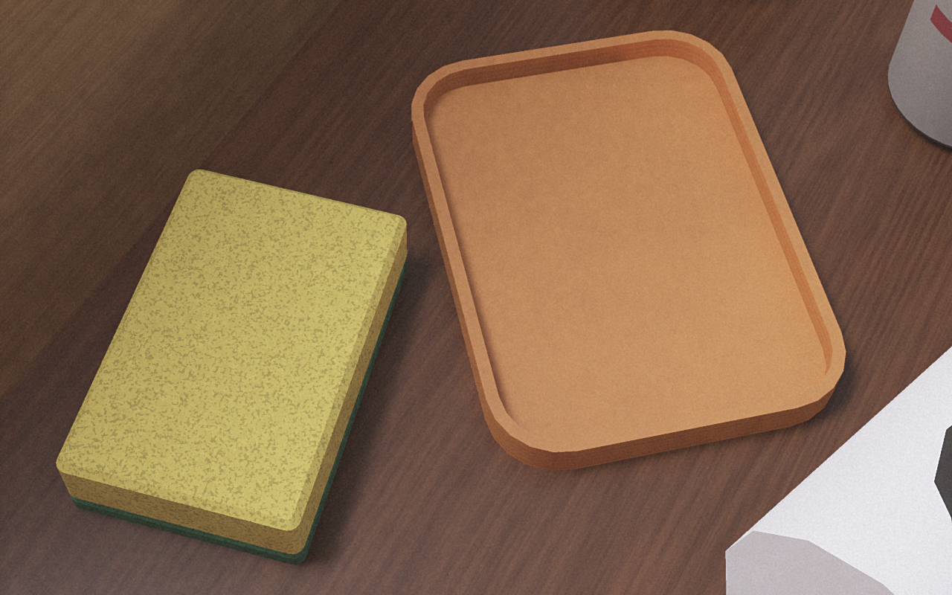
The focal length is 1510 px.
Q: Where along the depth axis is the tray at pixel column 620, row 251, counting from the camera in mm?
A: about 452 mm
Q: How far back from the lens is the sponge at pixel column 239, row 367 in mm?
A: about 402 mm
Q: For this image, is the spot at column 565, row 206 less than 300 mm away from the camera? Yes or no?
A: no
Q: What distance is the spot at column 25, row 519 from the camera at in mm?
A: about 404 mm
Q: Of the spot at column 845, row 557 and the spot at column 834, row 442, which one is farther from the camera?
A: the spot at column 834, row 442
Q: Give me the range from the camera to the spot at column 522, row 143. In mm, please.
A: about 473 mm
Q: Between the sponge at pixel column 239, row 367 and the tray at pixel column 620, row 251, how far is it in mm?
A: about 122 mm
